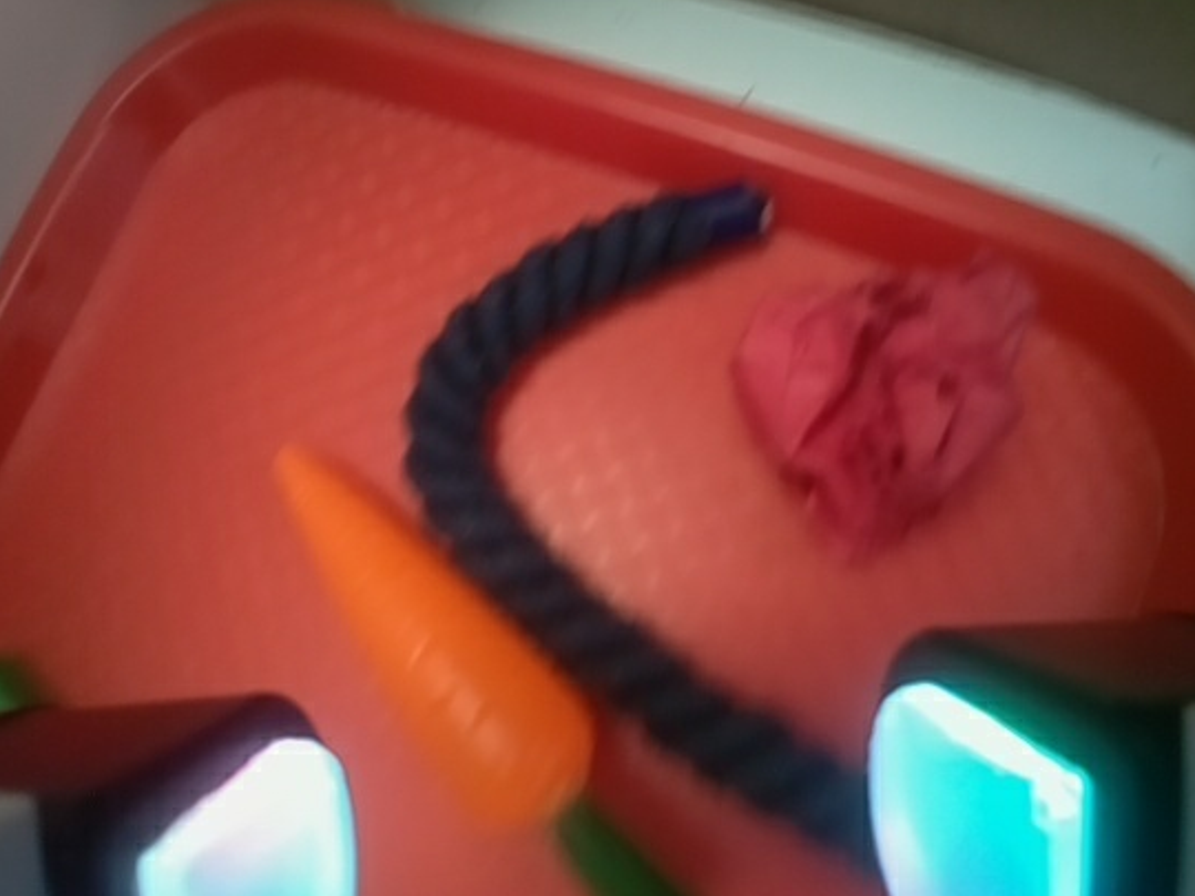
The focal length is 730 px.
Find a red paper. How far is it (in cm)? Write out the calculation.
Pixel: (884, 394)
Opposite edges: (780, 470), (1010, 269)
Apparent size = √((1010 − 780)² + (470 − 269)²) = 305 px
Actual size ≈ 5.0 cm
Depth = focal length × actual size ÷ apparent size = 730 × 5.0 ÷ 305 = 12.0 cm
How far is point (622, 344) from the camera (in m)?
0.165
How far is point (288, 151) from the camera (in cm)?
19.1
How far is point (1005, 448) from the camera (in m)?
0.148
